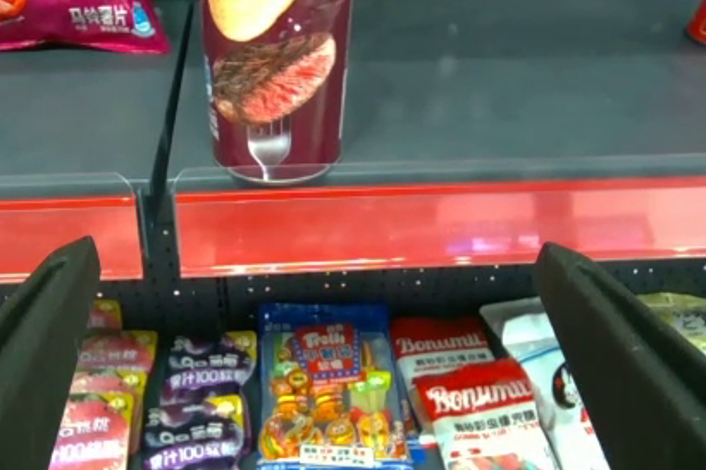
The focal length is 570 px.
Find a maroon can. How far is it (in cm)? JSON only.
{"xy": [276, 7], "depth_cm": 21.4}
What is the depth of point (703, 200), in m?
0.281
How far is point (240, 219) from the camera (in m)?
0.266
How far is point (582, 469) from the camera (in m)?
0.594
